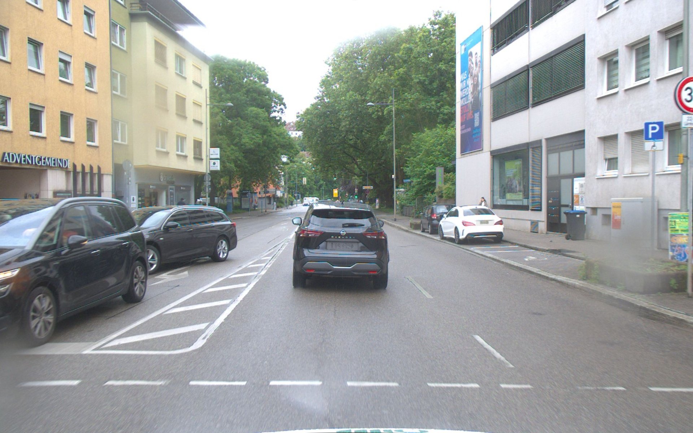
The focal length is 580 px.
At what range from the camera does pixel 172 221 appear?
13938 millimetres

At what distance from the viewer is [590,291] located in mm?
11411

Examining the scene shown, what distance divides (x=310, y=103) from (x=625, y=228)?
54997 millimetres

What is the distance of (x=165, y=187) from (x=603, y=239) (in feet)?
105

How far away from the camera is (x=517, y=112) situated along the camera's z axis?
94.1 ft

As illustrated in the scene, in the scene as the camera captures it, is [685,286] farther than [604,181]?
No

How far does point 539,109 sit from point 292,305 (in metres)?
19.8

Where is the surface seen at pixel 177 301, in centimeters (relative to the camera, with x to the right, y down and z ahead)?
(-302, 146, 1005)

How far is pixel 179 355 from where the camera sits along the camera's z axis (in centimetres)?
670

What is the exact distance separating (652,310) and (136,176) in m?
34.8

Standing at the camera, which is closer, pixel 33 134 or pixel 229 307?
pixel 229 307

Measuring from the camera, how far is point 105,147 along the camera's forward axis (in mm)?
34233

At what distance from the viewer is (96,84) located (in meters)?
33.4

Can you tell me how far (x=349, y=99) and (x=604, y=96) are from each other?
155 feet

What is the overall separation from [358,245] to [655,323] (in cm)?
488

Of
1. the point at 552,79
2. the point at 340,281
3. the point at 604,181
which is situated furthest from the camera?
the point at 552,79

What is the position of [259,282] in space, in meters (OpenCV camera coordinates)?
(-1.96, 1.40, 12.28)

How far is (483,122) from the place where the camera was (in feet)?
110

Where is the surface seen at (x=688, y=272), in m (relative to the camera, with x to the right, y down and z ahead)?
(6.48, 1.10, 11.21)

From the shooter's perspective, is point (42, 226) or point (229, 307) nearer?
point (42, 226)

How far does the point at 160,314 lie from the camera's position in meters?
9.10

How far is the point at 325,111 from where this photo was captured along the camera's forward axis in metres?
70.2

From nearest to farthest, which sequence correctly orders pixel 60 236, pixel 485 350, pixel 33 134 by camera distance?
1. pixel 485 350
2. pixel 60 236
3. pixel 33 134
